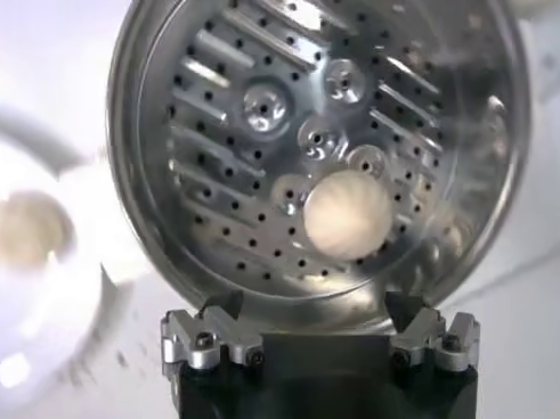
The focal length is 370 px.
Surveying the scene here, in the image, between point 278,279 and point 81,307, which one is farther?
point 81,307

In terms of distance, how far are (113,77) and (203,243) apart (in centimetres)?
14.8

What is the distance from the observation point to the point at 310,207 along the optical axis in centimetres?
30.8

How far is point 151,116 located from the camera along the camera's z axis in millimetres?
284

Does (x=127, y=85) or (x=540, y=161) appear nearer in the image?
(x=127, y=85)

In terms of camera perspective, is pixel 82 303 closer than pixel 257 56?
No

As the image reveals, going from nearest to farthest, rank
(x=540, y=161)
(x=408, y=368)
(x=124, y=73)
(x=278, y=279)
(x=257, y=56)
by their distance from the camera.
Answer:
1. (x=408, y=368)
2. (x=124, y=73)
3. (x=257, y=56)
4. (x=278, y=279)
5. (x=540, y=161)

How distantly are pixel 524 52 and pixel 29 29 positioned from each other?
44.8 cm

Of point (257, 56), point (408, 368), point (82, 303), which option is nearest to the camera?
point (408, 368)

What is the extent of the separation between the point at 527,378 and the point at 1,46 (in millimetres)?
874

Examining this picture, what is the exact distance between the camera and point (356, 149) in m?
0.325

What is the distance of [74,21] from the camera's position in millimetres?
387

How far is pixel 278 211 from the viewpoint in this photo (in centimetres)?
32.4

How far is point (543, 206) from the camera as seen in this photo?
0.571 metres

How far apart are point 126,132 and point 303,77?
0.148 meters

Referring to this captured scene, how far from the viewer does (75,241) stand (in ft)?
1.368

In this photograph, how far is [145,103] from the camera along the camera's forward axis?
0.281 meters

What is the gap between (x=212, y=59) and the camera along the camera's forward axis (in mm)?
287

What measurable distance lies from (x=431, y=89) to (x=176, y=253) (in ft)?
0.851

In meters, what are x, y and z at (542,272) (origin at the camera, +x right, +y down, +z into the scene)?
(0.420, 0.101, 0.574)

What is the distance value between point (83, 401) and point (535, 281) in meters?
0.671

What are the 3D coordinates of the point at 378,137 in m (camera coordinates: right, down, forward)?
(0.087, -0.064, 0.326)

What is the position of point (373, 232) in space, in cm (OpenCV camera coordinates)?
(7.6, 1.9, 29.8)
